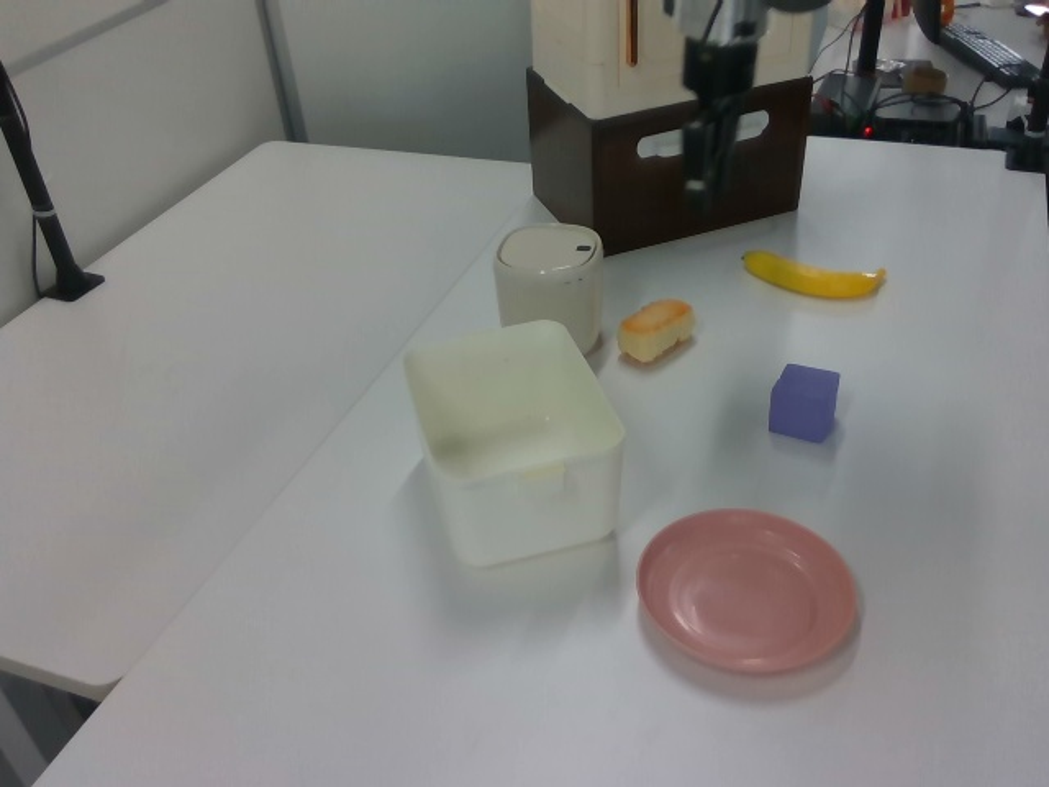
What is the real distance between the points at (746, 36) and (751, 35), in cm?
0.6
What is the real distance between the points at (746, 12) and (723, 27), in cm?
2.5
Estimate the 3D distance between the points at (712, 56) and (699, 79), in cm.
2.6
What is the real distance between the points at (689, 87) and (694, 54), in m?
0.034
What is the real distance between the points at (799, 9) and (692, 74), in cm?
16.5
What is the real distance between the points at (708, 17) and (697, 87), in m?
0.072
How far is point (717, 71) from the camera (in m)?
0.995
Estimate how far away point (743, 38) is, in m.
0.971
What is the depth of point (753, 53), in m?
0.997
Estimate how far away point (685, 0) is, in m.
0.978
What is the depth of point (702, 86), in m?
1.009
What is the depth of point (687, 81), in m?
1.020
